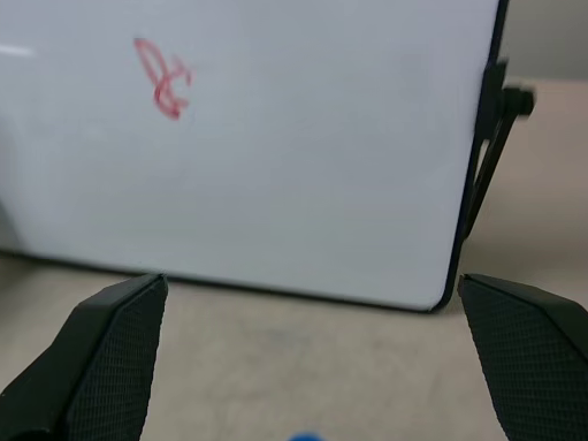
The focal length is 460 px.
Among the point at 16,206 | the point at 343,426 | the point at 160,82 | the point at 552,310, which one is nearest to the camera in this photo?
the point at 552,310

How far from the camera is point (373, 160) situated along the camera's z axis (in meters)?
0.219

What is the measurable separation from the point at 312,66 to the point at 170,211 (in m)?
0.106

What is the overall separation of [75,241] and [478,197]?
0.236m

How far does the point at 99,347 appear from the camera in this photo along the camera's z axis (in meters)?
0.064

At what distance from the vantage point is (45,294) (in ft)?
0.831

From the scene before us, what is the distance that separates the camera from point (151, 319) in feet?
0.291

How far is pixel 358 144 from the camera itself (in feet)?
0.714

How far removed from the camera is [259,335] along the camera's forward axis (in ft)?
0.755

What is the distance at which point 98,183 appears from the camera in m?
0.247

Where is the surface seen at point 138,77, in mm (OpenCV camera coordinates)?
(-78, -71, 224)

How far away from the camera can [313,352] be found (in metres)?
0.222

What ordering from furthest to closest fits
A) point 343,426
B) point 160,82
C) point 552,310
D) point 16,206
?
point 16,206 → point 160,82 → point 343,426 → point 552,310

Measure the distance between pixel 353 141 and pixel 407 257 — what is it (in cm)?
6.6

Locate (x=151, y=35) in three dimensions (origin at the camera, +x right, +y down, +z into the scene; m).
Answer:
(-0.069, -0.089, 0.217)

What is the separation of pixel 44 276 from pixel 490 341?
26.0 centimetres

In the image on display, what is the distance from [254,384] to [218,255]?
75mm

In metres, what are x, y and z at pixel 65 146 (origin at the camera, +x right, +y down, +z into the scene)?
(-0.127, -0.041, 0.244)

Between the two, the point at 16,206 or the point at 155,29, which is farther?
the point at 16,206

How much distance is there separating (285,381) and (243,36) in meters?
0.160

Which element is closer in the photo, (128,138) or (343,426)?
(343,426)

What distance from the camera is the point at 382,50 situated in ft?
0.668
